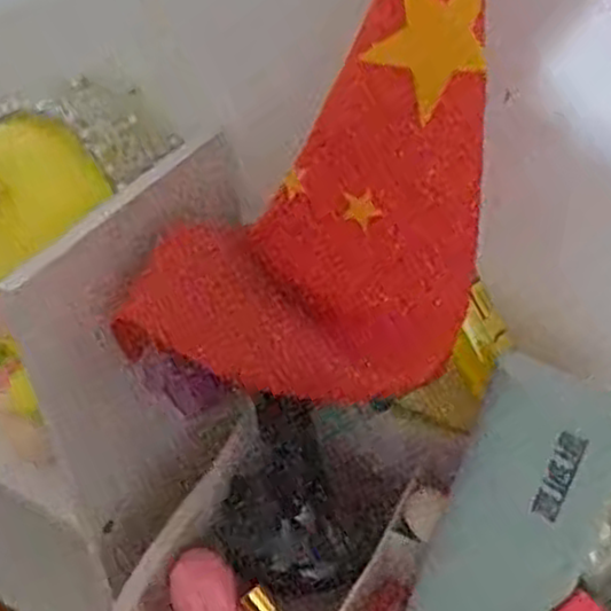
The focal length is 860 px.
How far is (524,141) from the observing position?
16.40 inches

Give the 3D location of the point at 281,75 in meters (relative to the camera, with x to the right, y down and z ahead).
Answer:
(-0.016, -0.143, 0.545)

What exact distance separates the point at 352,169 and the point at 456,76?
4.6cm

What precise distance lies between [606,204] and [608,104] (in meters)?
0.058

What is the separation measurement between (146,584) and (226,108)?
291mm

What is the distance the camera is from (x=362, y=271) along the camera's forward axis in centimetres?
34.4

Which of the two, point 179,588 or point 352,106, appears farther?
point 179,588

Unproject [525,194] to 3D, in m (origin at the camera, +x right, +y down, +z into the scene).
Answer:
(0.107, -0.054, 0.440)

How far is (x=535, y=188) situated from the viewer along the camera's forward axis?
0.439 meters

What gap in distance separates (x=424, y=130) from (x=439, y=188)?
0.083 ft

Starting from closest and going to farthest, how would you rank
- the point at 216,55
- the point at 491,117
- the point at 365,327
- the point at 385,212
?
the point at 385,212 < the point at 365,327 < the point at 491,117 < the point at 216,55

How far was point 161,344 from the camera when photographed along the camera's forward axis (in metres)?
0.372

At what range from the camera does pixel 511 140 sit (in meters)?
0.414

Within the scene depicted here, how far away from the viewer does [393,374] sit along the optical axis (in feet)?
1.214

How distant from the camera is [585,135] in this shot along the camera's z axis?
1.383ft

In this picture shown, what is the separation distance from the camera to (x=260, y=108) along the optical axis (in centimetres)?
56.0

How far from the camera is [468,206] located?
328 mm

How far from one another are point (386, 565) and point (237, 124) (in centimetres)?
29.6

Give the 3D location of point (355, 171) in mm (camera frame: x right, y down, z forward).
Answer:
(17, -47, 311)

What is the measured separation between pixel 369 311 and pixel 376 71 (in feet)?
0.326

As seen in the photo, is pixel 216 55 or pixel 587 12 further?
pixel 216 55

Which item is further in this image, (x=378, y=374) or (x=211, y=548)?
(x=211, y=548)

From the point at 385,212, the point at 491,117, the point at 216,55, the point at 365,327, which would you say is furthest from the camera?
the point at 216,55
